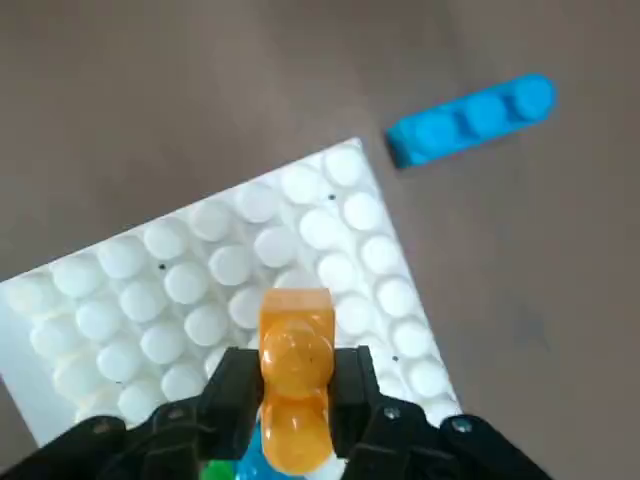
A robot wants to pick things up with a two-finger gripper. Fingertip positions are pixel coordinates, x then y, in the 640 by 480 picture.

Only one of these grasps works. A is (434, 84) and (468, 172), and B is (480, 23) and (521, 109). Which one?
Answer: A

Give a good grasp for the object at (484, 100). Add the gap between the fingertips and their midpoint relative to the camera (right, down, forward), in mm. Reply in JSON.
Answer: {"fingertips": [[452, 87], [474, 161]], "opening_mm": 52, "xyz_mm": [95, -81, 262]}

